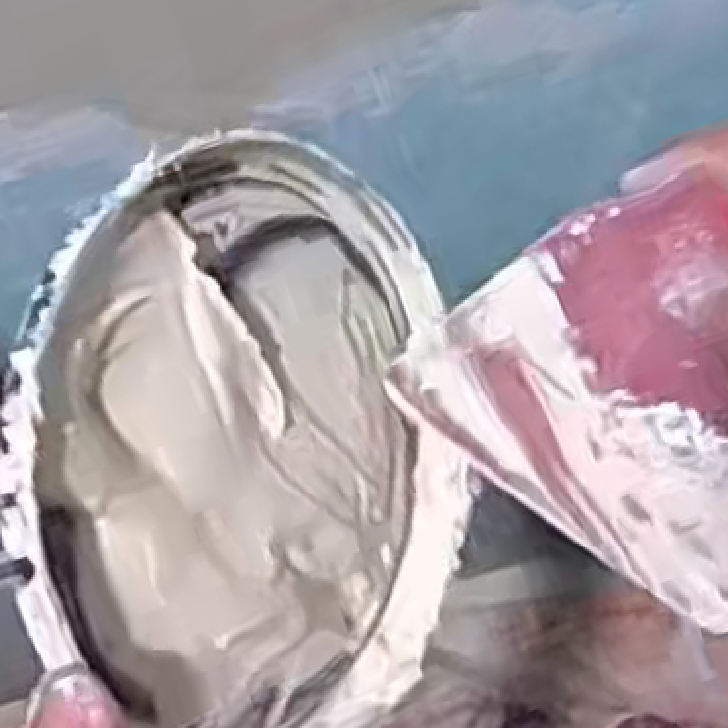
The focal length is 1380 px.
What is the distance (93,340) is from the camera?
30.1cm

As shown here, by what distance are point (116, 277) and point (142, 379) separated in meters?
0.024

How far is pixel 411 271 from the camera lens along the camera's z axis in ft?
1.258

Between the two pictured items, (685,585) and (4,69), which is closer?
(685,585)

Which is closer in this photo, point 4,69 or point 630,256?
point 630,256

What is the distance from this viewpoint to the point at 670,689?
56.67 inches

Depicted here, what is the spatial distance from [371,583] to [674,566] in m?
0.088

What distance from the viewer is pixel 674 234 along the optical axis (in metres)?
0.359

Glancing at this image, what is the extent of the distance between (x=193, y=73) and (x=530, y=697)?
0.959 metres

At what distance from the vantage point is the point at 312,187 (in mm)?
363

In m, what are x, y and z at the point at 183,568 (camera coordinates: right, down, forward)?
(-0.040, 0.046, 0.320)

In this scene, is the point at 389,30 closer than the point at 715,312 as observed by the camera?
No

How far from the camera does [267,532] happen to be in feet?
1.105

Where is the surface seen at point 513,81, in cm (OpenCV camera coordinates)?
(7.6, -14.4, 69.4)

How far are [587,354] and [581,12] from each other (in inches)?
13.11

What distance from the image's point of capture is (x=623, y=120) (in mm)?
737

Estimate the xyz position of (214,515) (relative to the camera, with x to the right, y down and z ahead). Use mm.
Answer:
(-34, 35, 326)

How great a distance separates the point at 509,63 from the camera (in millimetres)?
682

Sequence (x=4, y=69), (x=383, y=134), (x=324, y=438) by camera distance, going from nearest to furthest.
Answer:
1. (x=324, y=438)
2. (x=4, y=69)
3. (x=383, y=134)

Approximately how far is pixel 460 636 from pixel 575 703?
0.451 feet

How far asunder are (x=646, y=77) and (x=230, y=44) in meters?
0.221

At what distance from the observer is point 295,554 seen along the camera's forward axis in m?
0.347

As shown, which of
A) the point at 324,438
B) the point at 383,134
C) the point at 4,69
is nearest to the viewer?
the point at 324,438
